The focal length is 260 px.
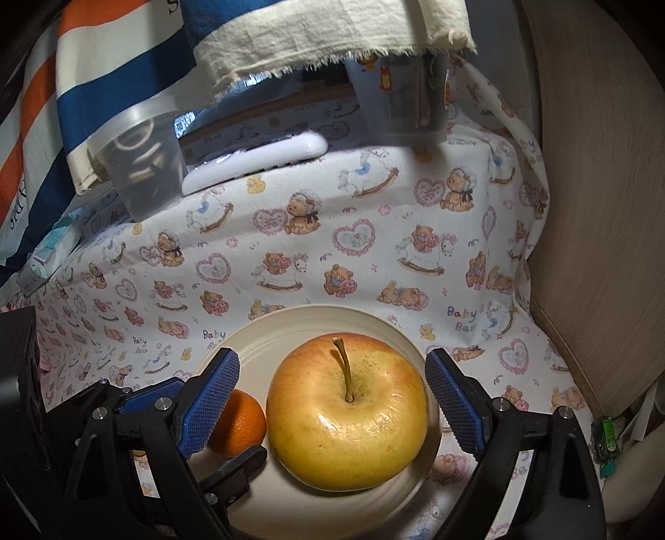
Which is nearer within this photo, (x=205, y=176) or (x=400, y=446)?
(x=400, y=446)

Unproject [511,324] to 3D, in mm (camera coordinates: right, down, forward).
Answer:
(179, 44, 206)

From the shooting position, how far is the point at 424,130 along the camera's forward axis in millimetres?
169

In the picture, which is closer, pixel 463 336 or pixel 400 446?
pixel 400 446

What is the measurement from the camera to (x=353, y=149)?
18.6cm

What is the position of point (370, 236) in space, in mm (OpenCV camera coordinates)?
(33, -37, 214)

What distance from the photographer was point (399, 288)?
0.232 m

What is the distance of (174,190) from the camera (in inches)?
7.96

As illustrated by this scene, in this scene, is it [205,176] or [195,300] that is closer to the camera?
[205,176]

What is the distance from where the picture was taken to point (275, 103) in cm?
27.4

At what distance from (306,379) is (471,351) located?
6.02 inches

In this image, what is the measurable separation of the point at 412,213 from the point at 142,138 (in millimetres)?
252

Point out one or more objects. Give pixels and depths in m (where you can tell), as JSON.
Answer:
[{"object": "clear plastic container", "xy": [141, 162]}, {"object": "orange", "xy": [239, 423], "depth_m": 0.137}, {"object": "plate", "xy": [315, 320], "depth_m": 0.229}, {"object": "printed cup", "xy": [403, 99], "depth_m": 0.152}, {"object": "wooden panel", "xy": [602, 207]}, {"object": "apple", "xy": [347, 411], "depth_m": 0.102}]

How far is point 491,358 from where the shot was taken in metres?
0.176

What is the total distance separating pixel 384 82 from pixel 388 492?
10.80 inches

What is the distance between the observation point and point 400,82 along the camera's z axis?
0.141 m

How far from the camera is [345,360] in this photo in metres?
0.114

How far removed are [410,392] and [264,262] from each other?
16.4 centimetres
